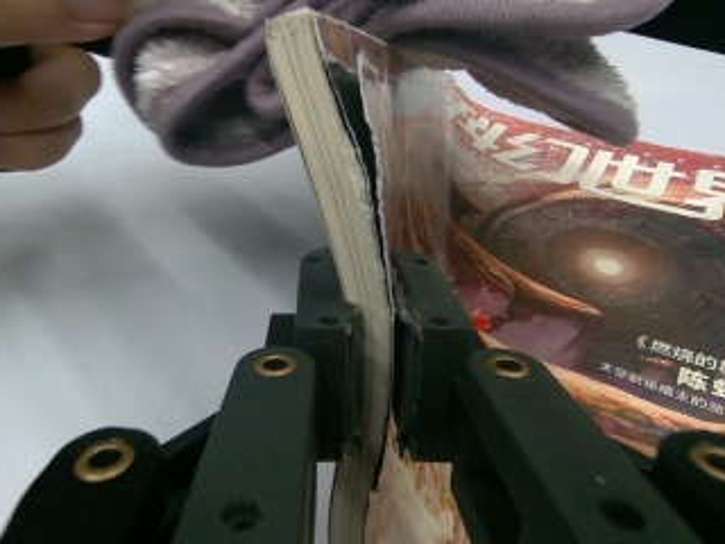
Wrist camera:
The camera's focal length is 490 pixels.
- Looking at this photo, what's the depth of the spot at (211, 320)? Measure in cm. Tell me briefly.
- 18.2 cm.
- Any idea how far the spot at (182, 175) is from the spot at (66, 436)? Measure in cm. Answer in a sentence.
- It comes to 14.4 cm.
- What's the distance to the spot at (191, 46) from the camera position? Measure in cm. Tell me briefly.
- Approximately 12.5 cm.
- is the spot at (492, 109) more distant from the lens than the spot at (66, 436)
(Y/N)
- Y
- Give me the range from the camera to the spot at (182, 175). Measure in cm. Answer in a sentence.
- That's 24.9 cm.
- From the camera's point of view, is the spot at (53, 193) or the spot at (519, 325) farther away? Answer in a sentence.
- It's the spot at (53, 193).
